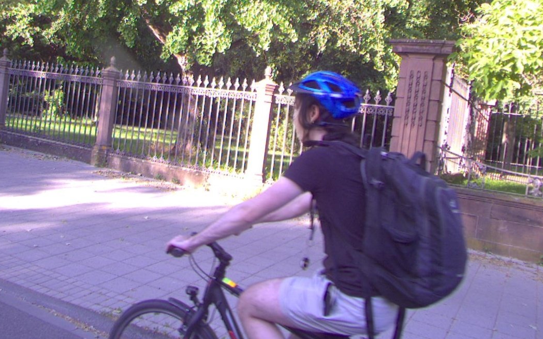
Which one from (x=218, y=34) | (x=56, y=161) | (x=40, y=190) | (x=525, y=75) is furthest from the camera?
(x=56, y=161)

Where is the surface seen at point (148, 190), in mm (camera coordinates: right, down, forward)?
(-2115, 347, 8661)

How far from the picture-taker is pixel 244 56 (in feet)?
77.8

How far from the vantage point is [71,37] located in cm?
2918

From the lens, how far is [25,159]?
1026cm

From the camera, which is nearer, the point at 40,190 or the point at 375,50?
the point at 40,190

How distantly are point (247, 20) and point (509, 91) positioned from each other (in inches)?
188

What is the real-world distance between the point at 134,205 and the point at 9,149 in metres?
5.52

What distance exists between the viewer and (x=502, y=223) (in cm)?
707

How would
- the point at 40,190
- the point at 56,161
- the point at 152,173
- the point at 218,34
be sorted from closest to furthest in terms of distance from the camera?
1. the point at 40,190
2. the point at 218,34
3. the point at 152,173
4. the point at 56,161

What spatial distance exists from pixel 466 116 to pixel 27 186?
9.42 metres

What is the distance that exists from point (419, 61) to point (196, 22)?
450cm

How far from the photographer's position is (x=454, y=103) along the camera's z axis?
34.1 feet

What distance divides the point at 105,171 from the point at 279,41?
21.6 ft

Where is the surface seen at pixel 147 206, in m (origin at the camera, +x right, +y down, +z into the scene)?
(-1.86, 0.52, 7.57)

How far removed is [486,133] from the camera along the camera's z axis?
1438 cm

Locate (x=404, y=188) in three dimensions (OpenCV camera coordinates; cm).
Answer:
(43, 6, 169)

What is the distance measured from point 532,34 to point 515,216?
2.41 m

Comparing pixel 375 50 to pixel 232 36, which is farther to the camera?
pixel 375 50

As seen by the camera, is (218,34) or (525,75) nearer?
(525,75)

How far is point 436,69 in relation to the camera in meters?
7.33

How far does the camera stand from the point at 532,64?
552 centimetres

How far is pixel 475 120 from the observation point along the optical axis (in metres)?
13.8
